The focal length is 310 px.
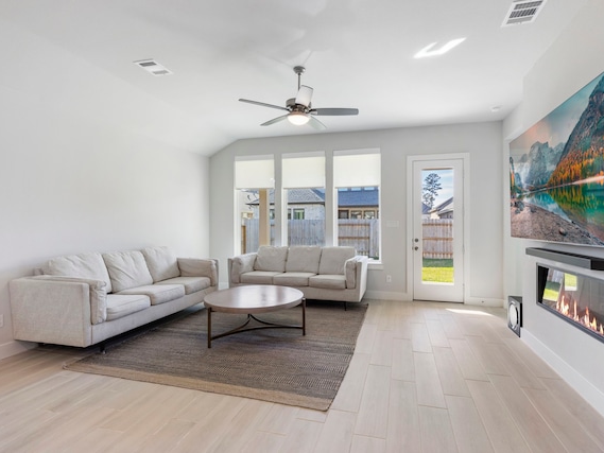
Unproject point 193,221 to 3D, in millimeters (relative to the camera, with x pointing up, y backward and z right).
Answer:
(96, -5866, -1989)

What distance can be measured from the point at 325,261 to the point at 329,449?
3470 mm

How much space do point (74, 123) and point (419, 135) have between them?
4.80 m

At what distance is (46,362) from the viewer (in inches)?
118

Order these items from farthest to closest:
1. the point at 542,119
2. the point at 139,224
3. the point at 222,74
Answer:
1. the point at 139,224
2. the point at 222,74
3. the point at 542,119

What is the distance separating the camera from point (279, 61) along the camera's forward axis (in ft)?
10.3

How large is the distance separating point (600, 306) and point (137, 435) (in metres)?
3.14

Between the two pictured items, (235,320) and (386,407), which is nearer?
(386,407)

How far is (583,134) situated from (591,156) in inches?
7.8

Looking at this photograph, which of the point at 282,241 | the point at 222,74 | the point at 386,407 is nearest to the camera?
the point at 386,407

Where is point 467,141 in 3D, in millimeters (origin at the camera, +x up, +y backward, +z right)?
(1349, -4823, 2644)

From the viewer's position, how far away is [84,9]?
2429 millimetres

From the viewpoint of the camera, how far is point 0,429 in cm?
202

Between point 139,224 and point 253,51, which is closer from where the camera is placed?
point 253,51

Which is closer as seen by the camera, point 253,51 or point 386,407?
point 386,407

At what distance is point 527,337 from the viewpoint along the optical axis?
10.4ft

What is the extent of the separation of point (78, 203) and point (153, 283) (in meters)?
1.35

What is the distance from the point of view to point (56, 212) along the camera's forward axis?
3587 mm

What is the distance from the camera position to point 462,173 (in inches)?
191

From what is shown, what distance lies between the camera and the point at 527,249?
3.06m

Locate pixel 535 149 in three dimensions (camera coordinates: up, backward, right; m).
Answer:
(0.69, -2.68, 2.09)

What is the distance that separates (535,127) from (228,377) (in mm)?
3437

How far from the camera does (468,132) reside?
4822 mm
